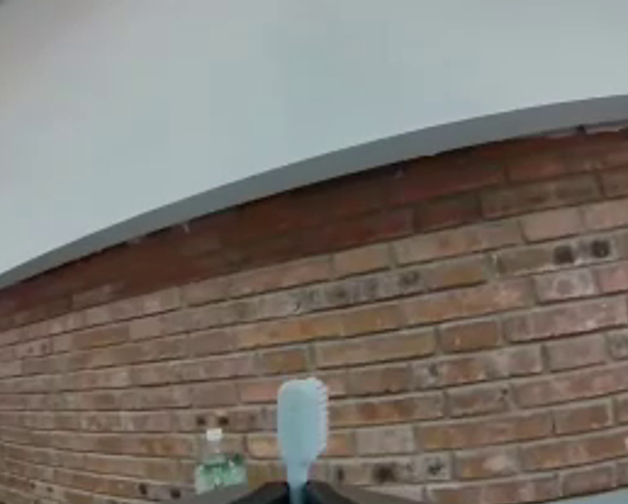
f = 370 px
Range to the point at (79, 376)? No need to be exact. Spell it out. Nine hundred twenty-one millimetres
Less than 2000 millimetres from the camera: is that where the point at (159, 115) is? Yes
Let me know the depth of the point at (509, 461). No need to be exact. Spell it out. Five hundred sixty-nine millimetres
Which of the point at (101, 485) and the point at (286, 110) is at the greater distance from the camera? The point at (101, 485)
